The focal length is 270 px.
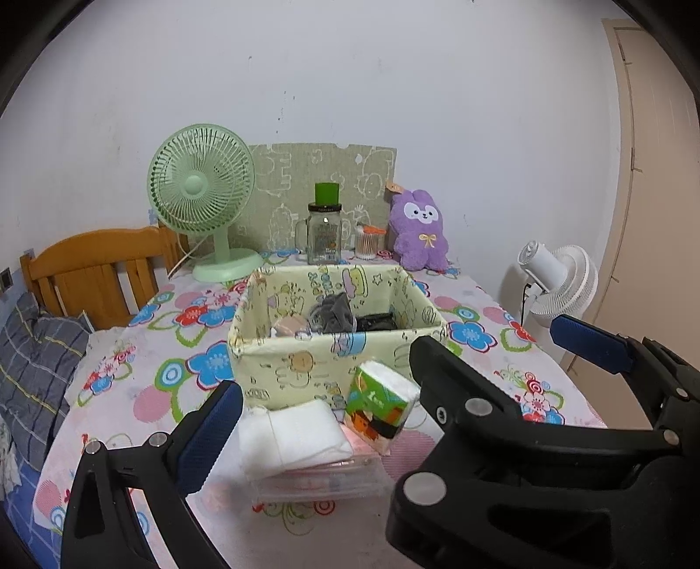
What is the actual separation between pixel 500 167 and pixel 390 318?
0.67m

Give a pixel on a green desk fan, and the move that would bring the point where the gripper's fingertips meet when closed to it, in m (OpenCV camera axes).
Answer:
(201,197), offset (-0.267, -0.226, 0.262)

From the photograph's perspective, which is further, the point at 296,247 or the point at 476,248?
the point at 476,248

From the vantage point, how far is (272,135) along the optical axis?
546 millimetres

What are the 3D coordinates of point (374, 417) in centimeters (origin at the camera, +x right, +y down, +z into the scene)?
(1.8, 9.1, 20.7)

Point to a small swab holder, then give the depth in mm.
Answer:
(368, 243), 641 mm

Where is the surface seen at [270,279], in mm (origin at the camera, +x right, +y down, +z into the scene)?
(-106, -34, 333)

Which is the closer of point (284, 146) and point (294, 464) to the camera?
point (294, 464)

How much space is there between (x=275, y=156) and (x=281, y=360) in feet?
1.86

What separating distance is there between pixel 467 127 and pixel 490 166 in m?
0.14

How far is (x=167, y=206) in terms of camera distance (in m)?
0.39

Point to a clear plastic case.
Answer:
[314, 482]

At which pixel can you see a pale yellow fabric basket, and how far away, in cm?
[306, 368], 22.0 cm

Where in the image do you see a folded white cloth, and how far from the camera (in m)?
[297, 433], 0.200 m

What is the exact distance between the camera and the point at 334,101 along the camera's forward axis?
20.57 inches

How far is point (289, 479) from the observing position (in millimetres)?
170

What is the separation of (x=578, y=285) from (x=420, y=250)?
0.50 m

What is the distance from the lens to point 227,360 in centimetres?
31.9

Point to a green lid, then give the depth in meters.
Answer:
(327, 193), 0.522 meters

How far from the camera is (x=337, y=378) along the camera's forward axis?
23.4cm

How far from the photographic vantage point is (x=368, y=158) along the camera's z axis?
0.61 meters

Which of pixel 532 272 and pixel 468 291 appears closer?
pixel 468 291

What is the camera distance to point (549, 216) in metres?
0.75
